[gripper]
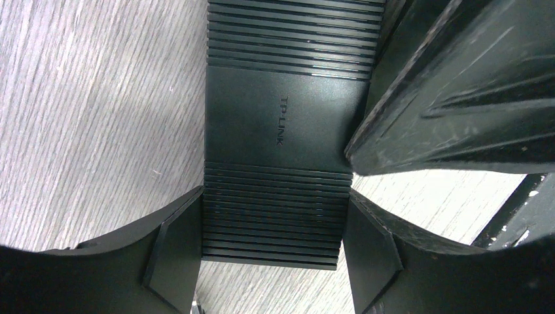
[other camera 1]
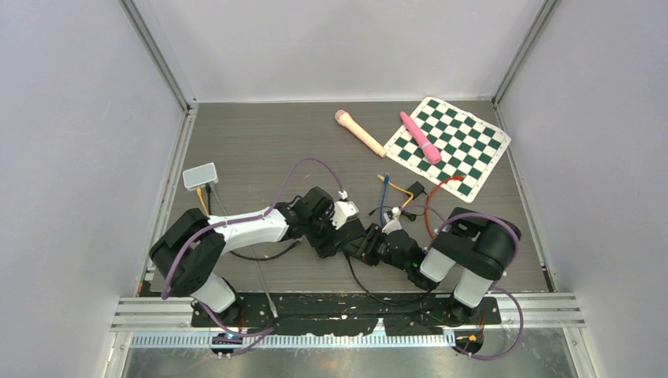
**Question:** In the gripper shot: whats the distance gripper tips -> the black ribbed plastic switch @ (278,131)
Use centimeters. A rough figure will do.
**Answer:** 4

